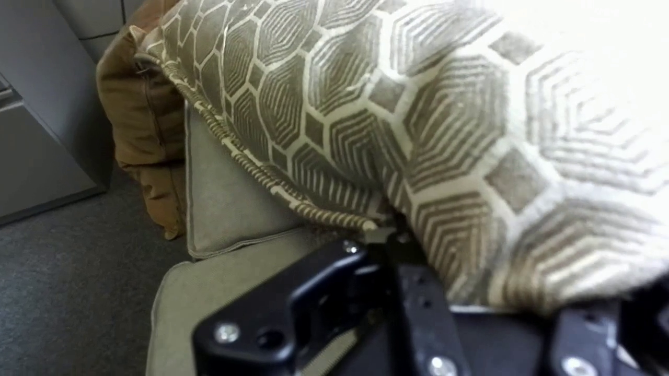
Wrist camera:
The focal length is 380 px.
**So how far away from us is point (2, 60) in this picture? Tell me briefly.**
About 0.844m from the camera.

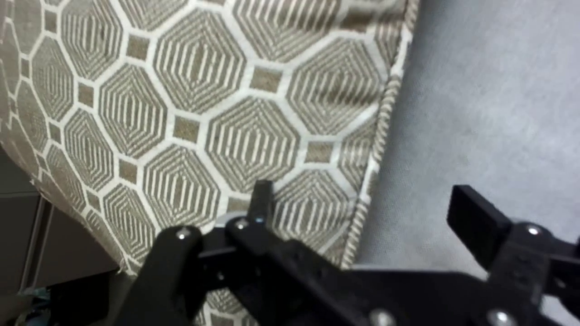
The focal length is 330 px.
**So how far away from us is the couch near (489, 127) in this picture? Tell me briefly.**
About 0.189m from the camera.

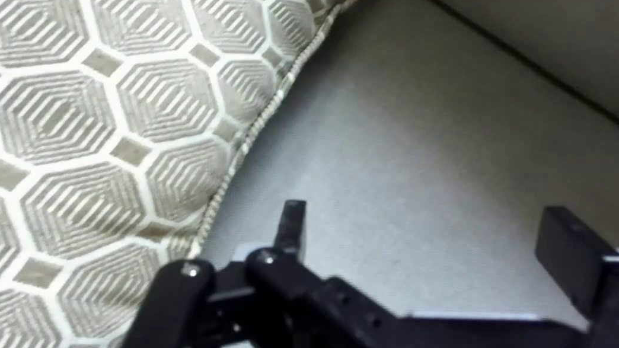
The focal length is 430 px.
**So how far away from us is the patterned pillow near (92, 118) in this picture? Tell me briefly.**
About 0.214m from the camera.

